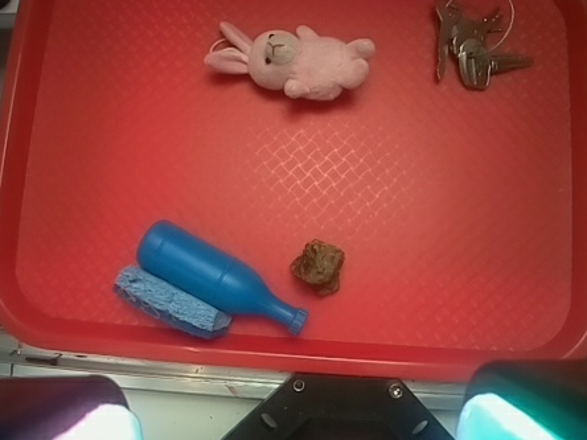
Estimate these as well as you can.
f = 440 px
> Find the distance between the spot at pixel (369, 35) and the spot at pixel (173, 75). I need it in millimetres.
142 millimeters
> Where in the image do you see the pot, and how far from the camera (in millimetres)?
no pot visible
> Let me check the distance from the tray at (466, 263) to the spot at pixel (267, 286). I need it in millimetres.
134 millimeters
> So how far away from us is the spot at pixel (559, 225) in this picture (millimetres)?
296 millimeters
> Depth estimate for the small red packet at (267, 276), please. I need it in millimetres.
not in view
